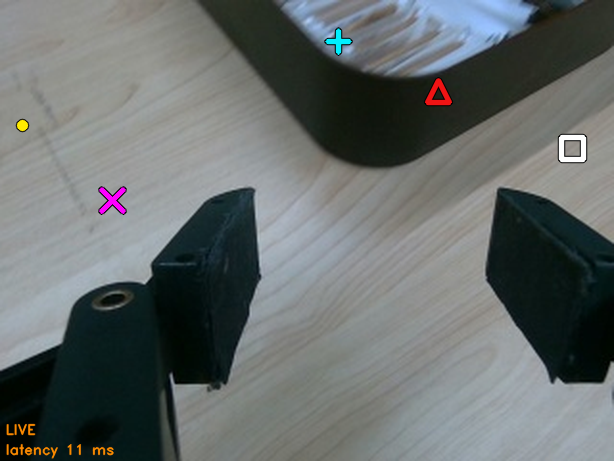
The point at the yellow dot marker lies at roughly twenty-four centimetres from the camera.
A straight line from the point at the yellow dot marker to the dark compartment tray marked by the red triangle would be twenty-two centimetres long.
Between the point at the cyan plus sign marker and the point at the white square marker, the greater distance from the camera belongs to the point at the white square marker.
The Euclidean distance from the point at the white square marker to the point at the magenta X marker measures twenty-five centimetres.
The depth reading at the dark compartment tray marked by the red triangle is eighteen centimetres.
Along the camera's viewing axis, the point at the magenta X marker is twenty-one centimetres out.
